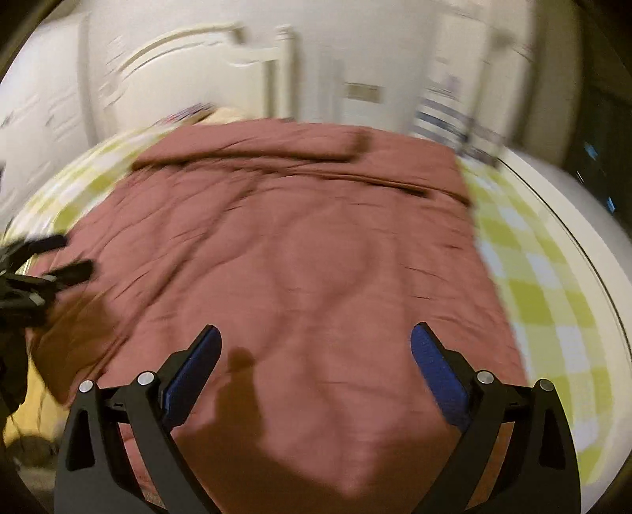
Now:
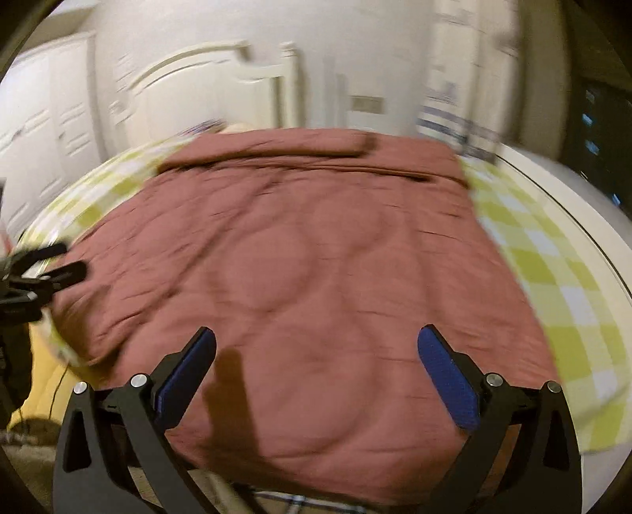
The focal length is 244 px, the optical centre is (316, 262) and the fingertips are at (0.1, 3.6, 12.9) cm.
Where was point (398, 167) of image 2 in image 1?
[391, 176]
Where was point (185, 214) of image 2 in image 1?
[152, 227]
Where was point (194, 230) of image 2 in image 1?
[158, 249]
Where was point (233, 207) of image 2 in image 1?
[199, 224]
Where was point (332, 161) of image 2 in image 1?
[317, 165]
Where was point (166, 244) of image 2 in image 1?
[131, 264]
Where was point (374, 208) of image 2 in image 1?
[357, 234]
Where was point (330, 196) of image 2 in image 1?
[309, 213]
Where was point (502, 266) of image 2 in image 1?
[497, 307]
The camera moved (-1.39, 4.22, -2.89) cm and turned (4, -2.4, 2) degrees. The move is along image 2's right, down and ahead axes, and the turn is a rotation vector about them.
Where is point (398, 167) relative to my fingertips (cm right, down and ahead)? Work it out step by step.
Same point in image 1: (391, 176)
Lens distortion: too large to triangulate
Depth ≈ 30.1 cm
Right of the camera ≈ 11.2 cm
Down from the camera ≈ -13.0 cm
From the fingertips = (right, down, depth) − fingertips = (11.2, -13.0, 30.1) − (0.1, 3.6, 12.9) = (11.1, -16.6, 17.2) cm
Between the fingers? no
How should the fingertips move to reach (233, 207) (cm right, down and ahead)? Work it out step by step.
Same point in image 1: (199, 224)
Lens distortion: small
Corrected for the turn = (199, 224) rotated by (-4, 2.4, -2) degrees = (211, 246)
Shift in y = 246 − 207 = 39 px
Pixels from centre = 246 − 262 = -16 px
Depth = (focal length × move down − pixels from centre × move ahead) ÷ shift = (244 × 4.22 − (-16) × (-2.89)) ÷ 39 = (1029.68 − 46.24) ÷ 39 = 983.44 ÷ 39 = 25.2 cm
Right of the camera ≈ -9.2 cm
Down from the camera ≈ -6.0 cm
From the fingertips = (right, down, depth) − fingertips = (-9.2, -6.0, 25.2) − (0.1, 3.6, 12.9) = (-9.3, -9.6, 12.3) cm
Between the fingers? no
